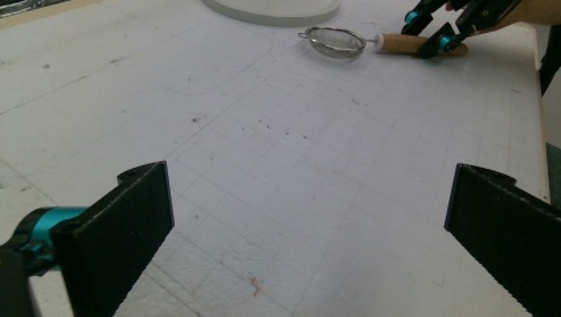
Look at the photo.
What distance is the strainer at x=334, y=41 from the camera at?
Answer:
I'd estimate 13.8 in.
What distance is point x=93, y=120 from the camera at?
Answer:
I'd estimate 8.6 in.
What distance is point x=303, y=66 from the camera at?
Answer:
I'd estimate 12.1 in.
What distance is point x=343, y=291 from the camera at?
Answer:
I'd estimate 6.0 in.
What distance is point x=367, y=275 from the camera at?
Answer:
I'd estimate 6.3 in.
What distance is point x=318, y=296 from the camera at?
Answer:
I'd estimate 5.9 in.
